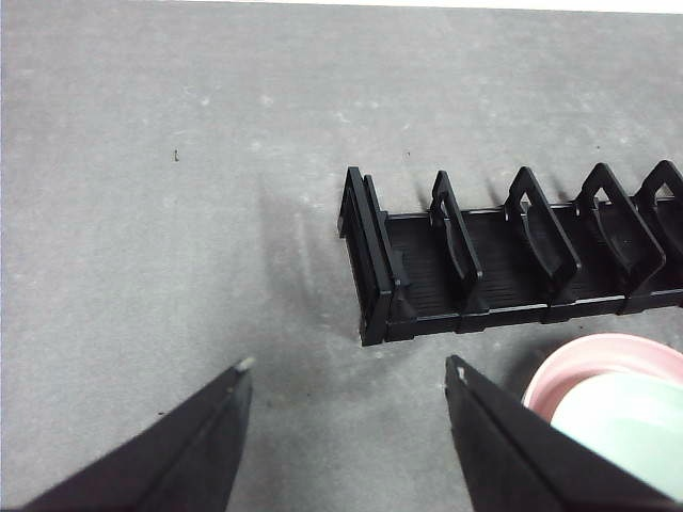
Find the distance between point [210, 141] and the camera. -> Looks like 49.1 centimetres.
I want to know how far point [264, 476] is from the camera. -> Point [264, 476] sits about 31.9 centimetres away.
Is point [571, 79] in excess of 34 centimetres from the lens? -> Yes.
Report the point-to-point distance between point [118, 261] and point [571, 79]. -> Close to 58.1 centimetres.
